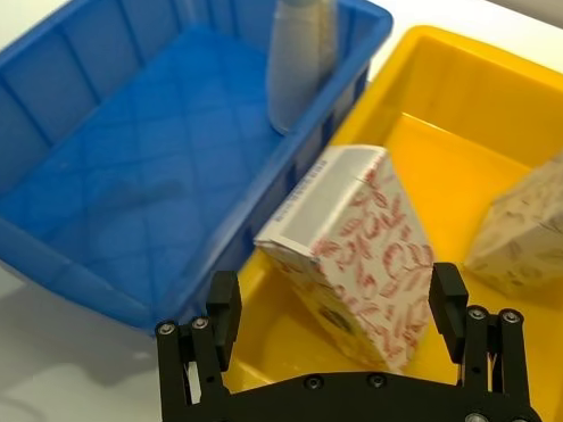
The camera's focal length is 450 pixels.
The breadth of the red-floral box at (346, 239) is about 67mm.
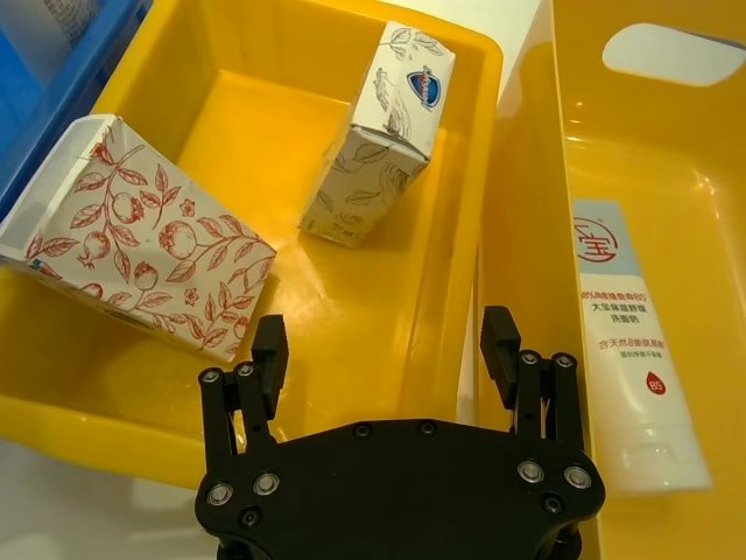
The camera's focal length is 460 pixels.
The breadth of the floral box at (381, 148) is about 35mm.
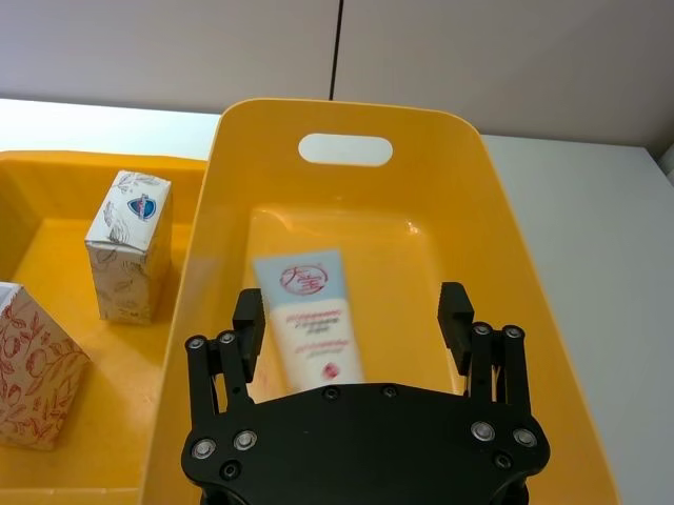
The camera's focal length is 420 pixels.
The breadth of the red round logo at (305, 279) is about 38mm.
